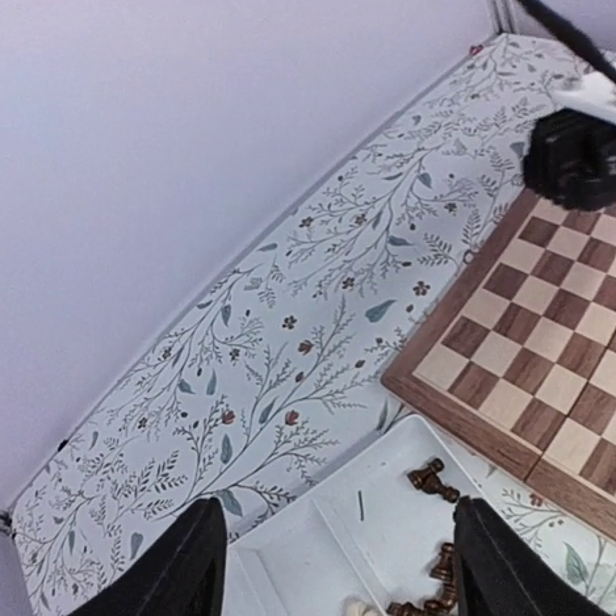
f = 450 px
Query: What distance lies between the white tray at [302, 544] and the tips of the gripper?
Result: 27.5 centimetres
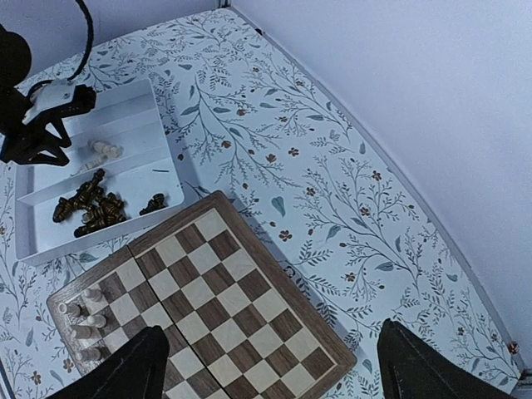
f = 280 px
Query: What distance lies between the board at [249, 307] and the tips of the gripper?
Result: 23.2 centimetres
